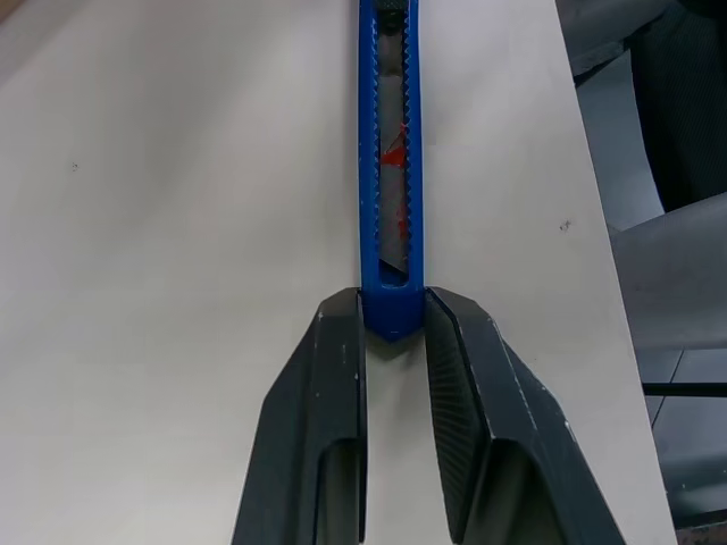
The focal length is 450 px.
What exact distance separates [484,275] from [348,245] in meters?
0.033

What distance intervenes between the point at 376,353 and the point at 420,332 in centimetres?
1.1

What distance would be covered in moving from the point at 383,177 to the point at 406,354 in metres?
0.041

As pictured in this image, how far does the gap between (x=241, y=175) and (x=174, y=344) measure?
0.043 metres

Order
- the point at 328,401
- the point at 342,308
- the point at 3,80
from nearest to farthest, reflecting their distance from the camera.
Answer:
1. the point at 328,401
2. the point at 342,308
3. the point at 3,80

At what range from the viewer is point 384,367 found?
100 millimetres

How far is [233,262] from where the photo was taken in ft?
0.339

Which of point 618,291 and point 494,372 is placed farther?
point 618,291

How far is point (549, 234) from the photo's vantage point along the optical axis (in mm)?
108

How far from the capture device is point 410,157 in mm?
104

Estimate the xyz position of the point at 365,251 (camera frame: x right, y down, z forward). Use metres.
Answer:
(0.000, -0.005, 0.100)

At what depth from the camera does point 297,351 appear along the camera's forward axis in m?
0.073

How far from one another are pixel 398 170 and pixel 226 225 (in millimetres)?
42

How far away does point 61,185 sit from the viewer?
0.112 metres

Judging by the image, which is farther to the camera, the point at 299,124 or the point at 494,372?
the point at 299,124

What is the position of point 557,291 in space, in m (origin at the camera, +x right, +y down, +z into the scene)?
(0.046, 0.004, 0.106)

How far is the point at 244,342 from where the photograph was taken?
100mm

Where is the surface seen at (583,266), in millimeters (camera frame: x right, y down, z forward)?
(53, -2, 107)

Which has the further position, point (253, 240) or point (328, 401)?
point (253, 240)

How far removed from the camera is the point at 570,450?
59mm

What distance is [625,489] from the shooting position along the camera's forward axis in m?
0.098

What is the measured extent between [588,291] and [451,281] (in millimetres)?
33

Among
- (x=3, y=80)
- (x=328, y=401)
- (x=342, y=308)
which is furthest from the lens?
(x=3, y=80)
